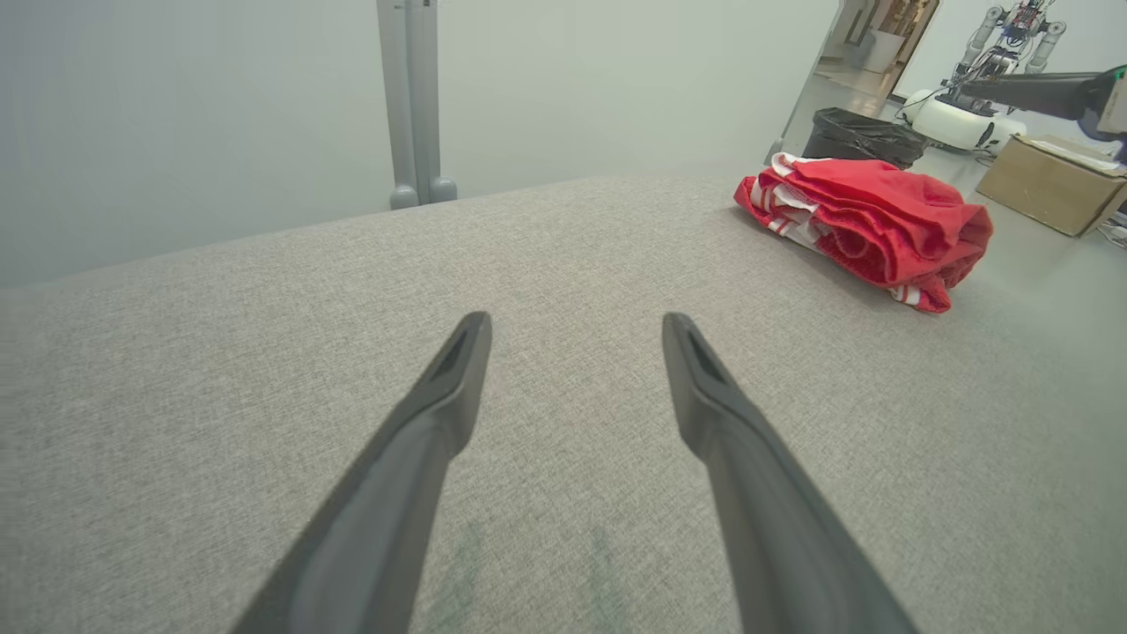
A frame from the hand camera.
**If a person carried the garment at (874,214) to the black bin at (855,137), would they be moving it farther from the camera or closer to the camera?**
farther

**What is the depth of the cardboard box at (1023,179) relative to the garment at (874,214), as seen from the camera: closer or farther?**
farther

